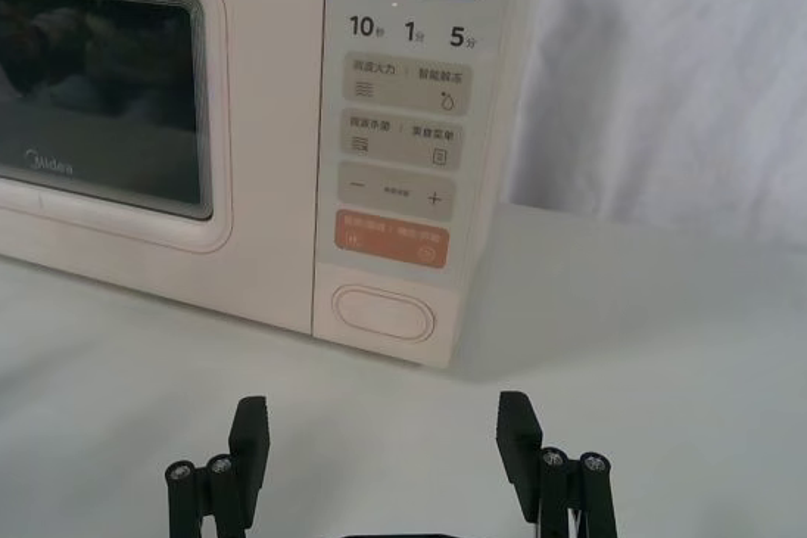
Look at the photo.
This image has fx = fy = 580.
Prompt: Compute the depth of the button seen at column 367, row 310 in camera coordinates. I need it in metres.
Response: 0.317 metres.

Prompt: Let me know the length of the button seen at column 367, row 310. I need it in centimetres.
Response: 5.6 centimetres.

